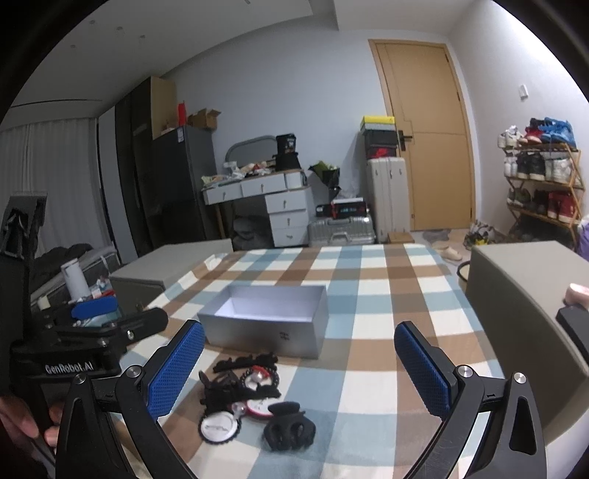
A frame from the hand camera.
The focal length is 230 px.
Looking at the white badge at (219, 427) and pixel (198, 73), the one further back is pixel (198, 73).
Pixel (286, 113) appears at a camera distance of one hundred ninety-five centimetres.
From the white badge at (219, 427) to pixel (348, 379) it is sixteen centimetres.
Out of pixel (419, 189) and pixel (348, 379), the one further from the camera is pixel (419, 189).
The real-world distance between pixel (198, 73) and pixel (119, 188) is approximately one hundred seventy-seven centimetres.
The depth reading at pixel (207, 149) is two hundred ten centimetres.
